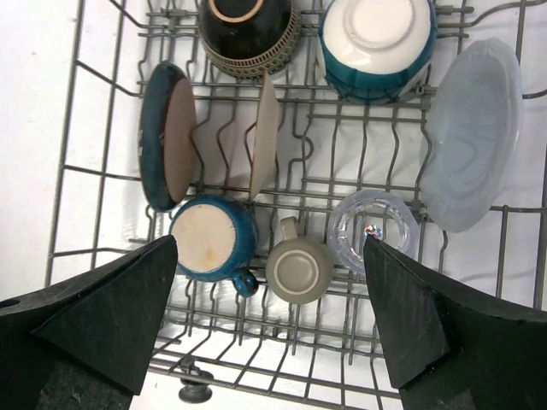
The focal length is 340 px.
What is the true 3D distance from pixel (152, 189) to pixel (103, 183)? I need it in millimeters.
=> 137
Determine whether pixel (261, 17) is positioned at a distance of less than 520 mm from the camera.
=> Yes
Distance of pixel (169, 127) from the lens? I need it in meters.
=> 0.274
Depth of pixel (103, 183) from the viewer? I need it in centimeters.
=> 37.4
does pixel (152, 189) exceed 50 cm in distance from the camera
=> No
